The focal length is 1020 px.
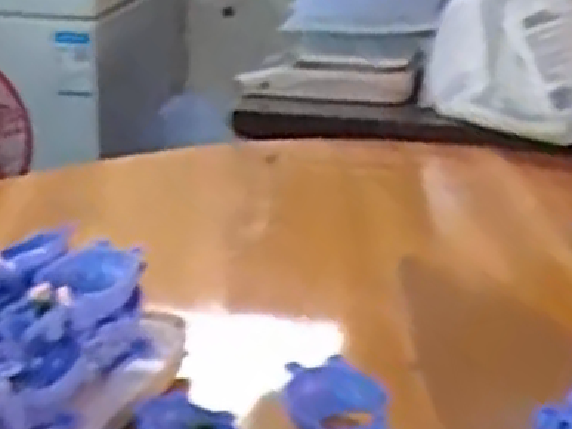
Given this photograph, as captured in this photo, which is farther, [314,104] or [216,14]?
[216,14]

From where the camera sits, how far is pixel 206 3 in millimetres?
2187

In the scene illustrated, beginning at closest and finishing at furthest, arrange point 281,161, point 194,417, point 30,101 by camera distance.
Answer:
point 194,417, point 281,161, point 30,101

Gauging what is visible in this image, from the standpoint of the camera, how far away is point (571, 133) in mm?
1138

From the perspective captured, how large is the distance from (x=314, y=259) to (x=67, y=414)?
0.313m

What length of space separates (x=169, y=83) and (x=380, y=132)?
3.535 feet

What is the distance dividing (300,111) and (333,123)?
4.7 centimetres

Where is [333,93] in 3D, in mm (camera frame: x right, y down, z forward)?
(59, -150, 1276)

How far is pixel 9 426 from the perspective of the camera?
54.7 centimetres

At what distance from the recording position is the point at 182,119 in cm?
199.6

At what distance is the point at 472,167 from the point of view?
112.6cm

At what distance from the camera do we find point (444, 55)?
3.976ft

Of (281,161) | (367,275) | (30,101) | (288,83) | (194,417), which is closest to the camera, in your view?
(194,417)

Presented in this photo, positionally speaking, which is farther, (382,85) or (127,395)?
(382,85)

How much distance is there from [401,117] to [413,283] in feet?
1.715

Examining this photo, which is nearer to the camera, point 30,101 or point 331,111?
point 331,111

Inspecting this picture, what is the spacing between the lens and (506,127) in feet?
3.795

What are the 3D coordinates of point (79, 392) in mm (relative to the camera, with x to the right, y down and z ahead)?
(-120, 104, 590)

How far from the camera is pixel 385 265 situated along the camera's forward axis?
0.844 m

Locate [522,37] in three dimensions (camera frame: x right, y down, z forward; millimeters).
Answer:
(265, -198, 1163)

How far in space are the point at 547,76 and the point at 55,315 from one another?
2.454 ft

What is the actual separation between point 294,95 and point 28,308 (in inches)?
28.60

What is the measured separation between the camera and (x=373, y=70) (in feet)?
4.186
